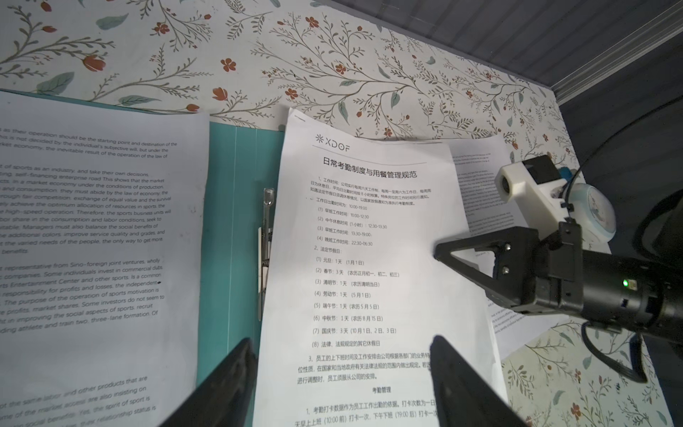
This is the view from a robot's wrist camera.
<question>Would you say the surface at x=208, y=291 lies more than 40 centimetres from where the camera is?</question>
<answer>no</answer>
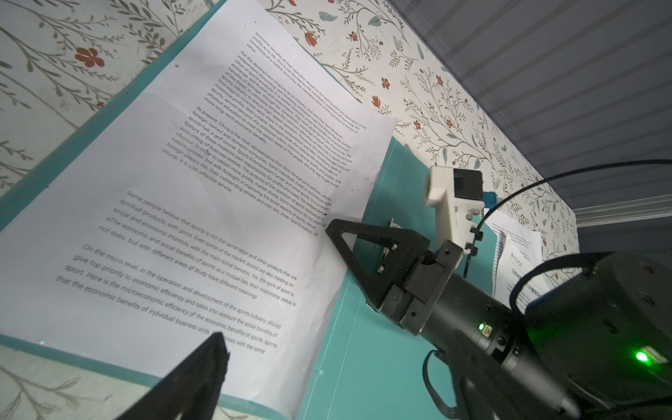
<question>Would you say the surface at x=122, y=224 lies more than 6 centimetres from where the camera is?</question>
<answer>yes</answer>
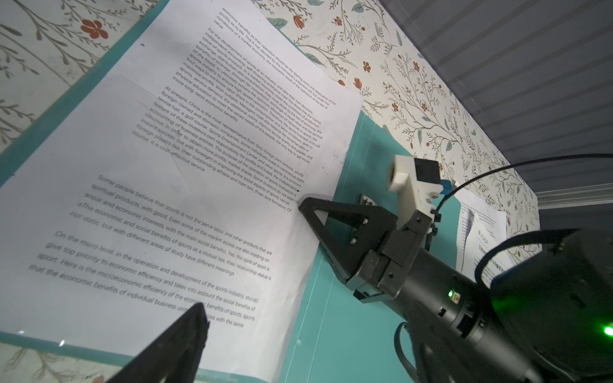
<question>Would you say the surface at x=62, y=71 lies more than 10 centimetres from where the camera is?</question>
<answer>yes</answer>
